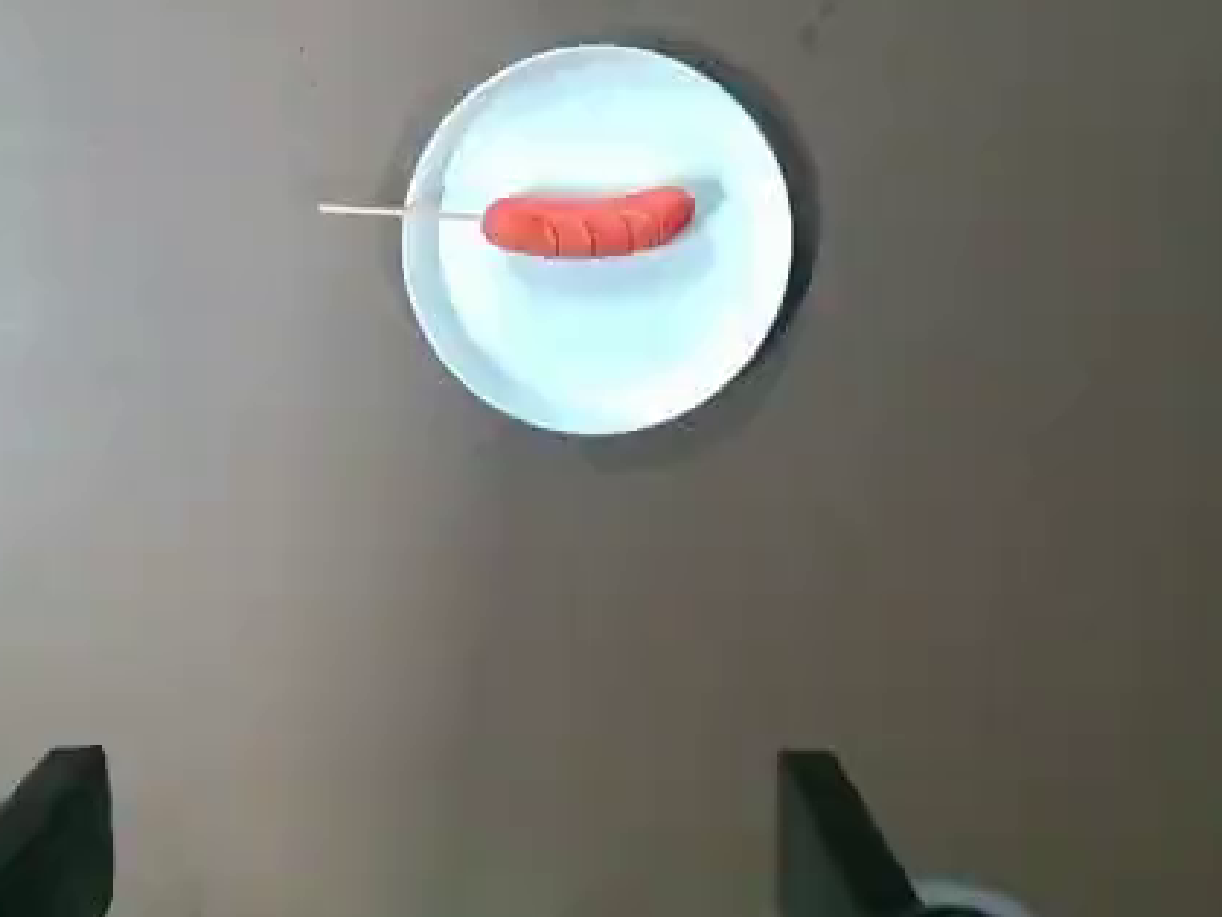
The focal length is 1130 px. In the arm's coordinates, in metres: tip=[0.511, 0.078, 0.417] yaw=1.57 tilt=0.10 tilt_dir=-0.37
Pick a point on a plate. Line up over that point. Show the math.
Plate: pixel (594, 350)
Spot straight below the gripper: (529, 303)
Gap right in the image ≈ 0.033 m
Gap up in the image ≈ -0.024 m
Image right, in the arm's axes = (cos(yaw), sin(yaw)) = (cos(1.57), sin(1.57)) = (0.001, 1.000)
Image up, in the arm's axes = (-sin(yaw), cos(yaw)) = (-1.000, 0.001)
Move = gap right × image right + gap up × image up = 0.033 × (0.001, 1.000) + (-0.024) × (-1.000, 0.001) = (0.024, 0.033) m
Target = tip + move = (0.511, 0.078) + (0.024, 0.033) = (0.535, 0.111) m
Distance to move = √(0.024² + 0.033²) = 0.041 m
Lined up to begin with (within 0.02 m)? 0.041 ≥ 0.02, so no
